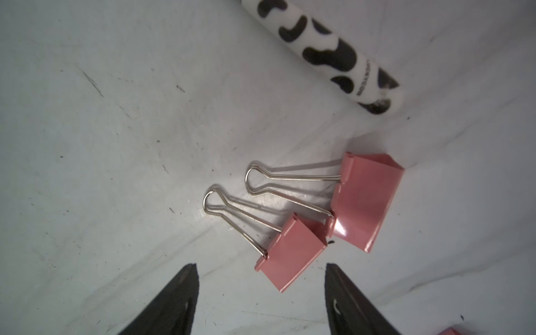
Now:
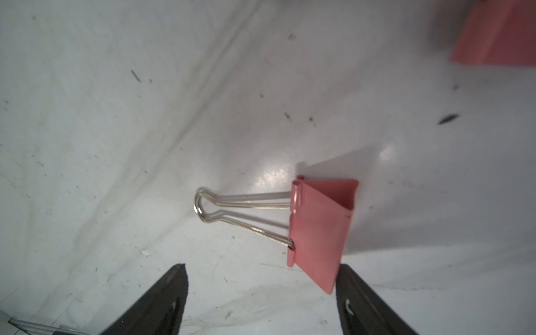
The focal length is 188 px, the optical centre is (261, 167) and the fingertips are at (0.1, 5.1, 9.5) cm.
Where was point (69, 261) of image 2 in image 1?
[72, 316]
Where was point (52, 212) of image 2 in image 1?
[72, 277]
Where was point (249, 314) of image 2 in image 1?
out of view
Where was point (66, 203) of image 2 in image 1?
[90, 272]
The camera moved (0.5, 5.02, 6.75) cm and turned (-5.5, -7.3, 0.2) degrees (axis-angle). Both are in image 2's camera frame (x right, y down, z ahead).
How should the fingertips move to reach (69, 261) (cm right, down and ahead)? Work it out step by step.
In image 1: (72, 316)
Lens distortion: small
Corrected for the turn = (72, 316) rotated by (5.5, 7.3, -0.2) degrees = (125, 276)
Parallax in x = 125 - 69 = 56 px
Pixels from centre = 125 - 261 = -136 px
Depth = (focal length * move right - pixels from centre * move ahead) / parallax = (188 * 0.5 - (-136) * 6.75) / 56 = (94 - (-918)) / 56 = 1012 / 56 = 18.1 cm
Right of the camera ~ -18.6 cm
Down from the camera ~ 8.4 cm
From the fingertips = (right, down, depth) - fingertips = (-18.6, 8.4, 18.1) - (0.1, 5.1, 9.5) = (-18.7, 3.3, 8.6) cm
If I closed now, would that point be between the fingertips? no
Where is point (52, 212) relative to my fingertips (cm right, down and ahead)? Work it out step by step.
In image 1: (72, 277)
Lens distortion: small
Corrected for the turn = (72, 277) rotated by (5.5, 7.3, -0.2) degrees = (122, 245)
Parallax in x = 122 - 52 = 70 px
Pixels from centre = 122 - 261 = -139 px
Depth = (focal length * move right - pixels from centre * move ahead) / parallax = (188 * 0.5 - (-139) * 6.75) / 70 = (94 - (-938.25)) / 70 = 1032.25 / 70 = 14.7 cm
Right of the camera ~ -16.5 cm
Down from the camera ~ 3.2 cm
From the fingertips = (right, down, depth) - fingertips = (-16.5, 3.2, 14.7) - (0.1, 5.1, 9.5) = (-16.6, -1.9, 5.2) cm
If I closed now, would that point be between the fingertips? no
